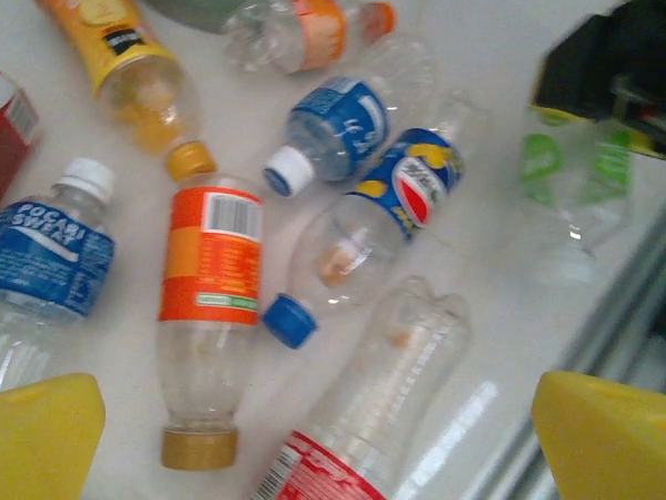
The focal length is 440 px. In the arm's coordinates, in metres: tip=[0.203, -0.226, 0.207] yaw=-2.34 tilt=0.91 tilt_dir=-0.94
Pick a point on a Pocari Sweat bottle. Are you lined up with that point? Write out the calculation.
Pocari Sweat bottle: at (41, 264)
Going straight down, the gripper lands at: (250, 423)
Gap right in the picture ≈ -0.113 m
Gap up in the picture ≈ 0.071 m
Picture right, in the arm's axes = (cos(yaw), sin(yaw)) = (cos(-2.34), sin(-2.34)) = (-0.696, -0.718)
Picture up, in the arm's axes = (-sin(yaw), cos(yaw)) = (0.718, -0.696)
Move = gap right * picture right + gap up * picture up = -0.113 * (-0.696, -0.718) + 0.071 * (0.718, -0.696) = (0.130, 0.032) m
Target = tip + move = (0.203, -0.226) + (0.130, 0.032) = (0.333, -0.194) m
Length of the move = sqrt(0.130^2 + 0.032^2) = 0.134 m
Lined up (within 0.02 m)? 0.134 >= 0.02, so no
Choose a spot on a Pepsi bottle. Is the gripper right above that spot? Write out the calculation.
Pepsi bottle: at (399, 199)
Going straight down, the gripper lands at: (250, 423)
Gap right in the picture ≈ 0.083 m
Gap up in the picture ≈ 0.129 m
Picture right, in the arm's axes = (cos(yaw), sin(yaw)) = (cos(-2.34), sin(-2.34)) = (-0.696, -0.718)
Picture up, in the arm's axes = (-sin(yaw), cos(yaw)) = (0.718, -0.696)
Move = gap right * picture right + gap up * picture up = 0.083 * (-0.696, -0.718) + 0.129 * (0.718, -0.696) = (0.035, -0.149) m
Target = tip + move = (0.203, -0.226) + (0.035, -0.149) = (0.238, -0.375) m
Length of the move = sqrt(0.035^2 + (-0.149)^2) = 0.153 m
Lined up (within 0.02 m)? 0.153 >= 0.02, so no
